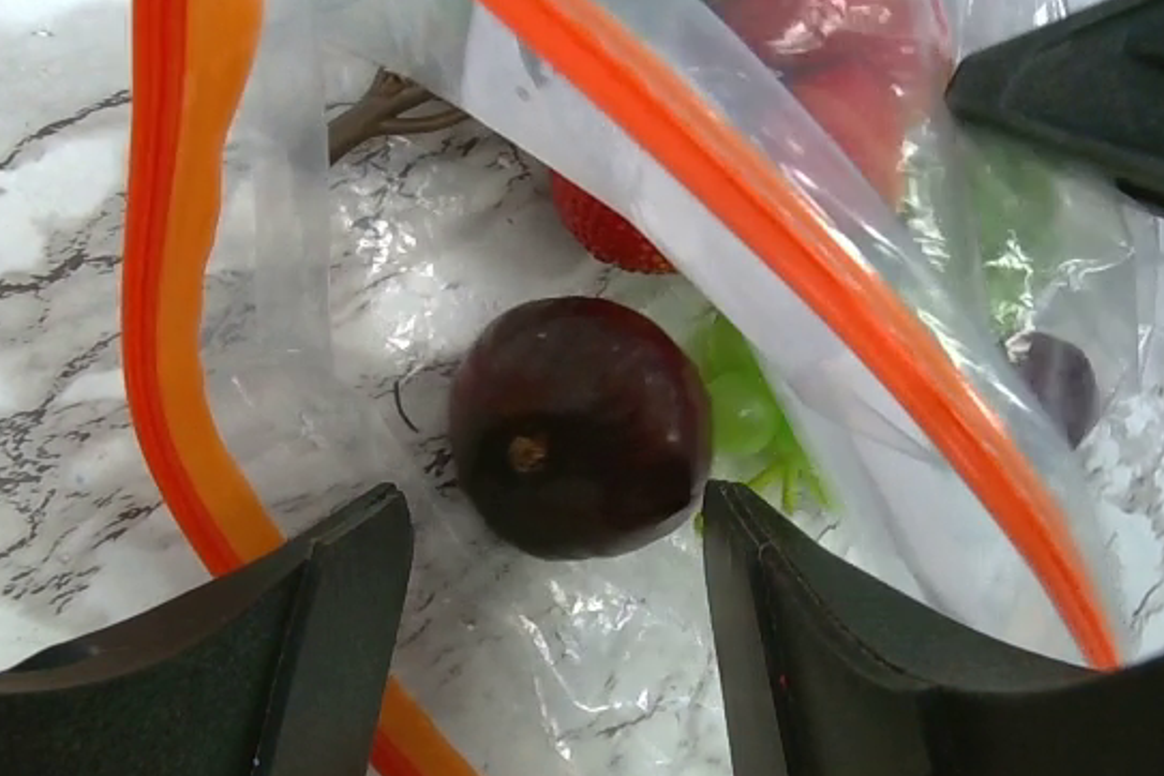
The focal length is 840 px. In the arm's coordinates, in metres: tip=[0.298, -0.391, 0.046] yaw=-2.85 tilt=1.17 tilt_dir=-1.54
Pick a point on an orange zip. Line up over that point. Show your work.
Orange zip: pixel (755, 213)
Where the gripper would land: (554, 499)
Offset right in the picture ~ -0.012 m, after correcting for the viewing angle (in raw pixels, the point is right of the landing spot)
Offset up in the picture ~ 0.025 m
Picture right, in the arm's axes = (cos(yaw), sin(yaw)) = (cos(-2.85), sin(-2.85)) = (-0.958, -0.287)
Picture up, in the arm's axes = (-sin(yaw), cos(yaw)) = (0.287, -0.958)
Move = offset right * picture right + offset up * picture up = -0.012 * (-0.958, -0.287) + 0.025 * (0.287, -0.958) = (0.019, -0.021) m
Goal = tip + move = (0.298, -0.391) + (0.019, -0.021) = (0.317, -0.412) m
Length of the move = sqrt(0.019**2 + (-0.021)**2) = 0.028 m
Lined up already (within 0.02 m)? 0.028 >= 0.02, so no
